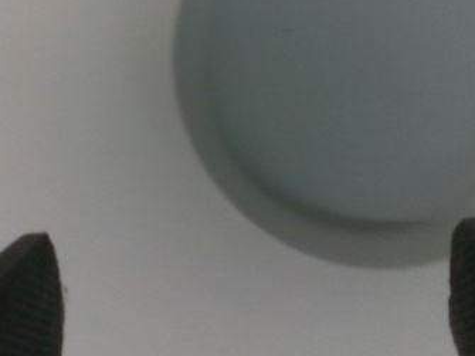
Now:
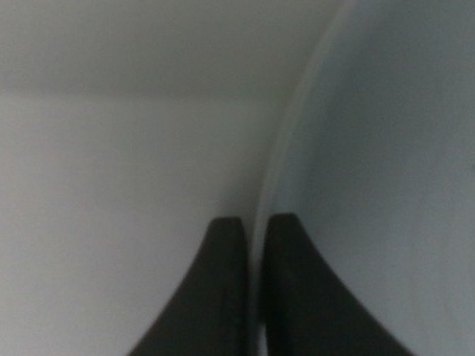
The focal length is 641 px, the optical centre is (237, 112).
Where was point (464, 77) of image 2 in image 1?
[289, 29]
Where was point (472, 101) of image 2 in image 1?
[294, 38]
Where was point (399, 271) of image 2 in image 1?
[269, 112]
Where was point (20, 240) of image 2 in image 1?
[115, 87]
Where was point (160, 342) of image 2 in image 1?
on the gripper
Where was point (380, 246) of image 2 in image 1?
[259, 101]
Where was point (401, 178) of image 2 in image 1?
[266, 71]
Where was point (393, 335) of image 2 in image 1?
on the gripper
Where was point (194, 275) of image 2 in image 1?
on the gripper
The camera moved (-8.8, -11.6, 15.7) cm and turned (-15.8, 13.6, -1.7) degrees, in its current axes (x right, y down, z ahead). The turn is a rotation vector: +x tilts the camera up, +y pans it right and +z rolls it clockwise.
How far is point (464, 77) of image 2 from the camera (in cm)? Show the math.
In image 1: (289, 29)
Lens distortion: small
Without the rotation = (289, 29) rotated by (15.8, -13.6, 1.7) degrees = (138, -166)
Shift in x = 138 − 464 = -326 px
Pixels from centre = 138 − 237 = -99 px
Depth = (focal length × move right − pixels from centre × move ahead) / shift = (641 × (-8.8) − (-99) × 15.7) / (-326) = (-5640.8 − (-1554.3)) / (-326) = -4086.5 / (-326) = 12.5 cm
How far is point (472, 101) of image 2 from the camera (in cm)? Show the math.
In image 1: (294, 38)
Lens distortion: small
Without the rotation = (294, 38) rotated by (15.8, -13.6, 1.7) degrees = (144, -155)
Shift in x = 144 − 472 = -328 px
Pixels from centre = 144 − 237 = -93 px
Depth = (focal length × move right − pixels from centre × move ahead) / shift = (641 × (-8.8) − (-93) × 15.7) / (-328) = (-5640.8 − (-1460.1)) / (-328) = -4180.7 / (-328) = 12.7 cm
